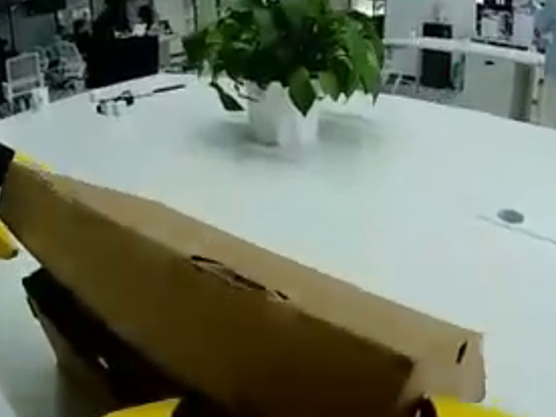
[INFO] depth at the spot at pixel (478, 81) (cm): 289.9
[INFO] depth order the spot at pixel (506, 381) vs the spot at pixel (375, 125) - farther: spot at pixel (375, 125)
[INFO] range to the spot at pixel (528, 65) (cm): 260.9
